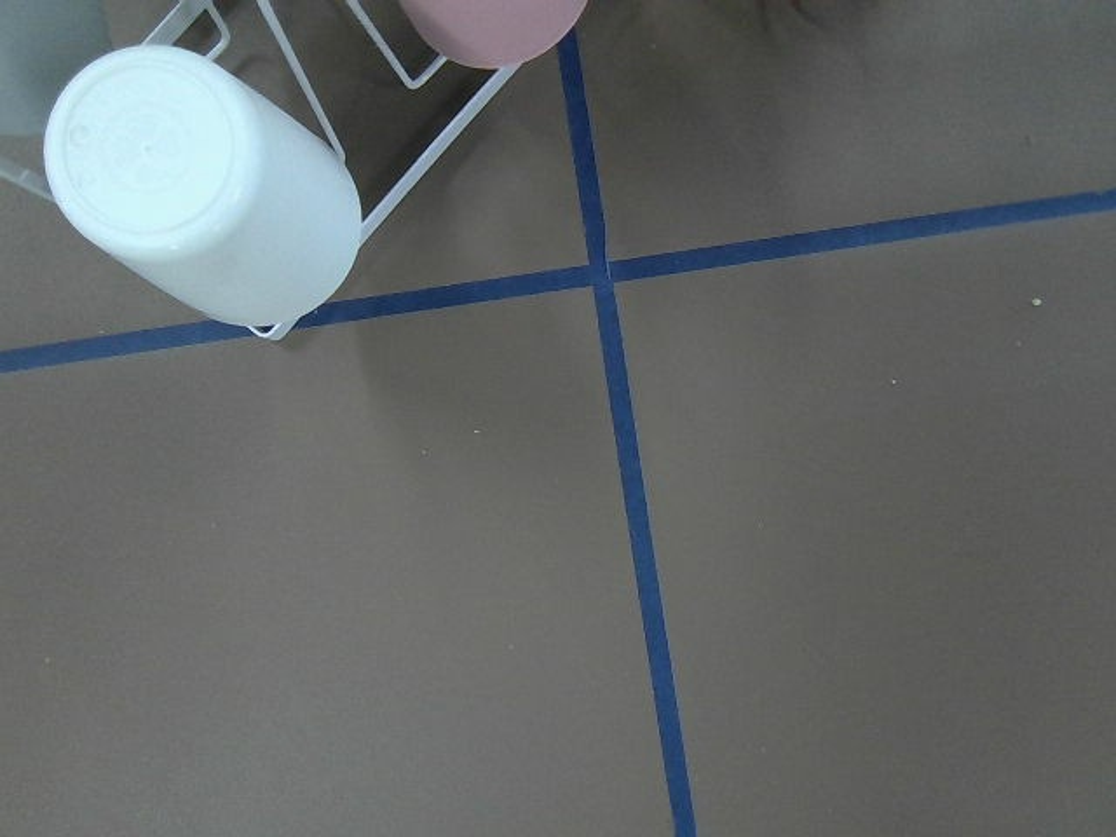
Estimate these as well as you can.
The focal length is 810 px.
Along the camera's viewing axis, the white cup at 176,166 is 20.9 cm out.
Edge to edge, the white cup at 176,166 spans 5.9 cm.
